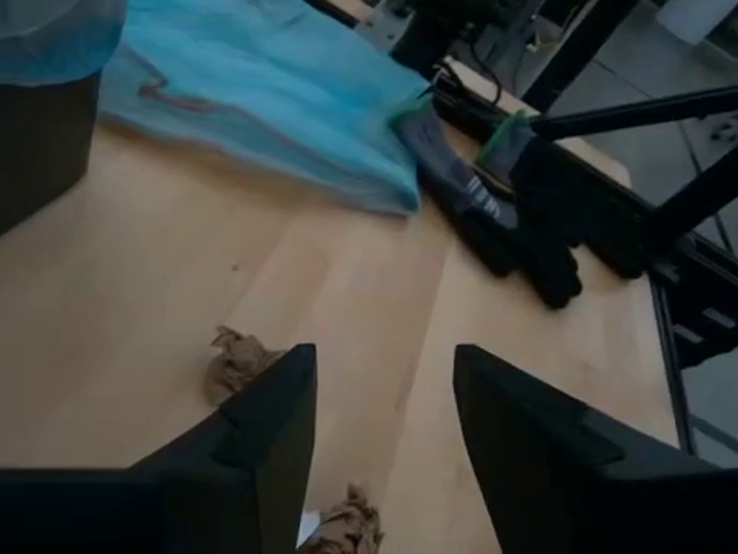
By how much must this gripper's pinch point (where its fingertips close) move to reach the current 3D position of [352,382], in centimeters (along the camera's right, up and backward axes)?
(-1.6, -4.7, -20.7)

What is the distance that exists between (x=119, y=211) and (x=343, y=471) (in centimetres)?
21.6

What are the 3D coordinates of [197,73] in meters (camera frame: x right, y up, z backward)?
(-0.145, 0.172, -0.414)

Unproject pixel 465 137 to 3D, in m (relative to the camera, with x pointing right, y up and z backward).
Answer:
(0.111, 0.162, -0.587)

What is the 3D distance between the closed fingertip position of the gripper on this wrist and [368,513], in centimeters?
16.0

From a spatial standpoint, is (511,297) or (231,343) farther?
(511,297)

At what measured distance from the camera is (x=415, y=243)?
1.406 feet

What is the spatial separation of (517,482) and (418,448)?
0.794 feet

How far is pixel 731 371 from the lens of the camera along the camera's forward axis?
2270mm

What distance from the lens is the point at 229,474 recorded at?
5.5 cm

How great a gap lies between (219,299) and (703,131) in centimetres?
450.4

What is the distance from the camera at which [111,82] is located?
0.365 metres

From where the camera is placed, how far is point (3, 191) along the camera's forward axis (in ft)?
0.816

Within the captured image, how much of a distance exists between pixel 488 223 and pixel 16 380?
375 millimetres

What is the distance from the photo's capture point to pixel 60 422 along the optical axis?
9.09 inches

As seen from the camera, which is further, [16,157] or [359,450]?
[359,450]

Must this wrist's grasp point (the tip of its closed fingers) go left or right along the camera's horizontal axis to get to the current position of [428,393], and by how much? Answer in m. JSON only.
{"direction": "right", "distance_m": 0.035}

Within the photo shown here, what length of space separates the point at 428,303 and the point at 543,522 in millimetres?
320

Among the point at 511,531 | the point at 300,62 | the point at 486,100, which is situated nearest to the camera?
the point at 511,531

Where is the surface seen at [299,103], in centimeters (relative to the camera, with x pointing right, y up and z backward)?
(-6.2, 15.3, -43.9)

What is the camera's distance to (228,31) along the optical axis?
47.2 centimetres

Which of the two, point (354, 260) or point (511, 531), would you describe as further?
point (354, 260)

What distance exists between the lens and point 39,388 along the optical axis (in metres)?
0.235

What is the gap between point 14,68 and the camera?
0.195 m

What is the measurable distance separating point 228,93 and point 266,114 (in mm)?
38

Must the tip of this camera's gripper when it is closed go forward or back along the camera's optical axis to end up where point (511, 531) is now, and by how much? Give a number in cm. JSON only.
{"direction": "back", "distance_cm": 2.8}

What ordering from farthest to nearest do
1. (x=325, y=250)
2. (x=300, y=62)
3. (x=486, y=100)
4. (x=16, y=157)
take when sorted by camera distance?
(x=486, y=100)
(x=300, y=62)
(x=325, y=250)
(x=16, y=157)
